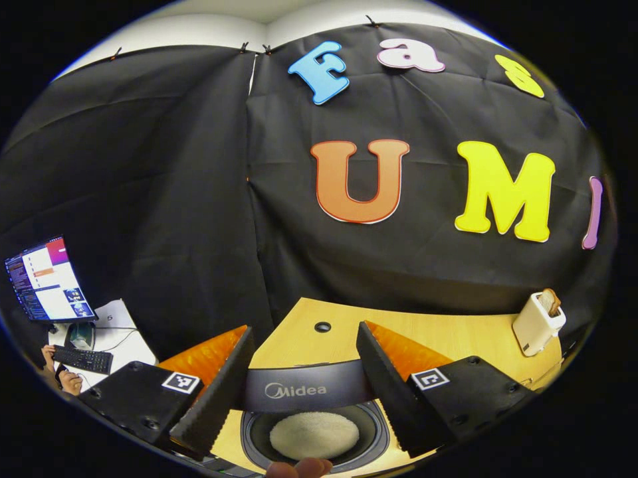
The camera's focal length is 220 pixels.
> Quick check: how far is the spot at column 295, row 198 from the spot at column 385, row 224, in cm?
About 31.9 cm, straight-line.
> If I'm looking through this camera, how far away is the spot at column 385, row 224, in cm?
Close to 60.0 cm.
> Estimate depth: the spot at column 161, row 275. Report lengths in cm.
63.2 cm from the camera.
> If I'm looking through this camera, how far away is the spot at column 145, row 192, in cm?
The camera is 52.1 cm from the spot at column 145, row 192.
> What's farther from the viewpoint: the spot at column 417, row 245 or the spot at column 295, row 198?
I'd go with the spot at column 295, row 198.
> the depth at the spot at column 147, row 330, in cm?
Its depth is about 60.9 cm.
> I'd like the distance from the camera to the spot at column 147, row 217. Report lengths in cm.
Around 55.5 cm.
